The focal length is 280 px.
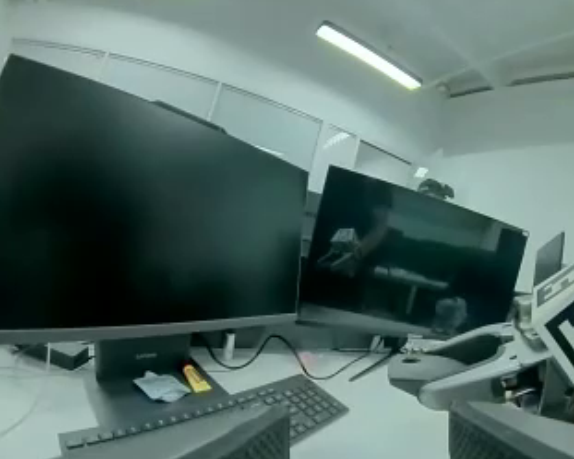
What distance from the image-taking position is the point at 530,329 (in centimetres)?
16.2

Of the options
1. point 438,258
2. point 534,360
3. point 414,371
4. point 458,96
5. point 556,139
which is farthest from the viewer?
point 458,96

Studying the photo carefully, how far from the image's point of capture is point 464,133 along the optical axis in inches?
126.42

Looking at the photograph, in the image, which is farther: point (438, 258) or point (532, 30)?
point (532, 30)

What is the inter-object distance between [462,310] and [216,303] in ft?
1.981

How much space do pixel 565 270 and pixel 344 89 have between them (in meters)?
3.535

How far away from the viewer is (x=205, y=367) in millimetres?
545

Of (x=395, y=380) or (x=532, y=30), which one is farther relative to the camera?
(x=532, y=30)

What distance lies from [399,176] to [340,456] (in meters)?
3.677

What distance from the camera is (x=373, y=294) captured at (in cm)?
61.4

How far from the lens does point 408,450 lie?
0.323m

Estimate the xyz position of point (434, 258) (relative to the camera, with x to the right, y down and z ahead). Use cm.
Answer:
(35.7, 6.7, 61.2)

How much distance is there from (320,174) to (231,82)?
136.7 centimetres

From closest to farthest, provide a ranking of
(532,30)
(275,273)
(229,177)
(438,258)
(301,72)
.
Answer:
1. (229,177)
2. (275,273)
3. (438,258)
4. (532,30)
5. (301,72)

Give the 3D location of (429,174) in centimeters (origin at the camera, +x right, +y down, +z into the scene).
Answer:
(196.3, -85.0, 360.8)

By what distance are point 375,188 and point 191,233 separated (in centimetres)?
39.0

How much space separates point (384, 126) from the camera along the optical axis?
11.151 feet

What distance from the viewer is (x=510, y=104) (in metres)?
2.632

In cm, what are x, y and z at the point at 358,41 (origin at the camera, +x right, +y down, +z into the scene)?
(54.7, -174.5, 230.8)

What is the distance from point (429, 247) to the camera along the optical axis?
2.004ft

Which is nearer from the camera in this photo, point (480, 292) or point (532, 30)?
point (480, 292)

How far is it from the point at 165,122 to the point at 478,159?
360.3 cm

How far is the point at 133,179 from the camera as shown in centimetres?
38.4
